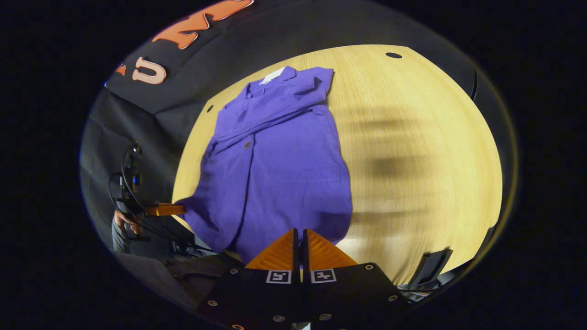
Question: Calculate the distance from the point at x=227, y=225 to the point at x=276, y=272. Report lengths in metres. Return JSON.
Answer: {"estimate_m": 0.240}

Question: Determine whether the point at x=276, y=272 is positioned at a distance of less than 0.1m from the camera. Return JSON.
Answer: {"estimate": true}

Question: Can you measure the point at x=378, y=103 to the point at x=301, y=107? Report lengths in metres. Return JSON.
Answer: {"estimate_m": 0.147}

Question: Work out how far the point at x=378, y=103 is from the camera's viewpoint. Report lengths in metres. Return JSON.
Answer: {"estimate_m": 0.215}

